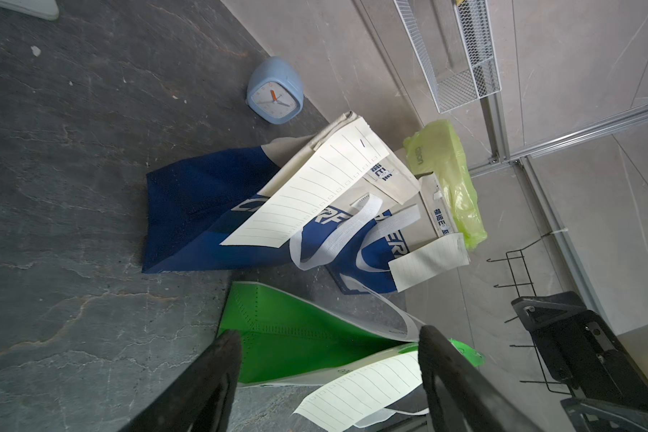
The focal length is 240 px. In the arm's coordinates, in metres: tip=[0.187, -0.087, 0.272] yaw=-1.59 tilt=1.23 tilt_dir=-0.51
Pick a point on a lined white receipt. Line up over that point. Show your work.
Lined white receipt: at (352, 150)
Where the gripper would land: (111, 348)
Offset right in the image ~ 0.040 m
Offset up in the image ~ 0.125 m
Image right, in the arm's axes = (cos(yaw), sin(yaw)) = (cos(-1.59), sin(-1.59)) = (-0.019, -1.000)
Image up, in the arm's axes = (-sin(yaw), cos(yaw)) = (1.000, -0.019)
Move = offset right * image right + offset up * image up = 0.040 * (-0.019, -1.000) + 0.125 * (1.000, -0.019) = (0.124, -0.042) m
Goal = tip + move = (0.187, -0.087) + (0.124, -0.042) = (0.311, -0.129) m
Length of the move = sqrt(0.124**2 + (-0.042)**2) = 0.131 m
Lined up before moving (within 0.02 m)? 0.131 >= 0.02, so no
